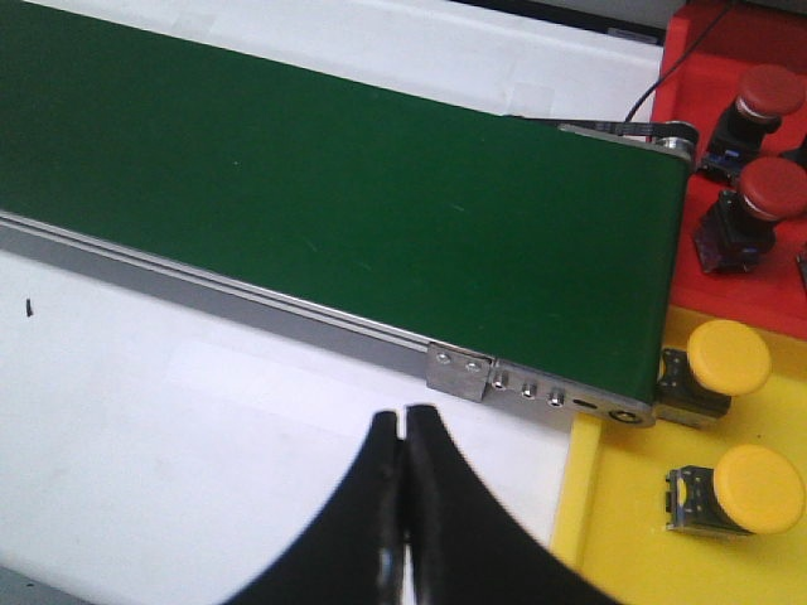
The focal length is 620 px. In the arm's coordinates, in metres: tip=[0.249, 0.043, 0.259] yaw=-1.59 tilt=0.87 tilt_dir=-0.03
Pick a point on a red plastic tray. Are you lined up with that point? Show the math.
Red plastic tray: at (766, 299)
Where the gripper would land if lowered straight down: (415, 574)
Offset right in the picture: about 0.223 m
Offset up in the picture: about 0.152 m
Picture right, in the arm's axes = (cos(yaw), sin(yaw)) = (cos(-1.59), sin(-1.59)) = (-0.019, -1.000)
Picture up, in the arm's axes = (-sin(yaw), cos(yaw)) = (1.000, -0.019)
Move = offset right * picture right + offset up * picture up = 0.223 * (-0.019, -1.000) + 0.152 * (1.000, -0.019) = (0.148, -0.226) m
Goal = tip + move = (0.249, 0.043) + (0.148, -0.226) = (0.397, -0.183) m
Length of the move = sqrt(0.148^2 + (-0.226)^2) = 0.270 m
Lined up (within 0.02 m)? 0.270 >= 0.02, so no
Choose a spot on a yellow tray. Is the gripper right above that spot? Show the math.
Yellow tray: at (612, 536)
Where the gripper would land if lowered straight down: (415, 574)
Offset right in the picture: about 0.106 m
Offset up in the picture: about 0.017 m
Picture right, in the arm's axes = (cos(yaw), sin(yaw)) = (cos(-1.59), sin(-1.59)) = (-0.019, -1.000)
Picture up, in the arm's axes = (-sin(yaw), cos(yaw)) = (1.000, -0.019)
Move = offset right * picture right + offset up * picture up = 0.106 * (-0.019, -1.000) + 0.017 * (1.000, -0.019) = (0.015, -0.106) m
Goal = tip + move = (0.249, 0.043) + (0.015, -0.106) = (0.264, -0.063) m
Length of the move = sqrt(0.015^2 + (-0.106)^2) = 0.107 m
Lined up (within 0.02 m)? 0.107 >= 0.02, so no
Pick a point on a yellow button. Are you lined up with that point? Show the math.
Yellow button: at (758, 484)
Where the gripper would land if lowered straight down: (415, 574)
Offset right in the picture: about 0.150 m
Offset up in the picture: about 0.027 m
Picture right, in the arm's axes = (cos(yaw), sin(yaw)) = (cos(-1.59), sin(-1.59)) = (-0.019, -1.000)
Picture up, in the arm's axes = (-sin(yaw), cos(yaw)) = (1.000, -0.019)
Move = offset right * picture right + offset up * picture up = 0.150 * (-0.019, -1.000) + 0.027 * (1.000, -0.019) = (0.024, -0.151) m
Goal = tip + move = (0.249, 0.043) + (0.024, -0.151) = (0.273, -0.108) m
Length of the move = sqrt(0.024^2 + (-0.151)^2) = 0.153 m
Lined up (within 0.02 m)? 0.153 >= 0.02, so no
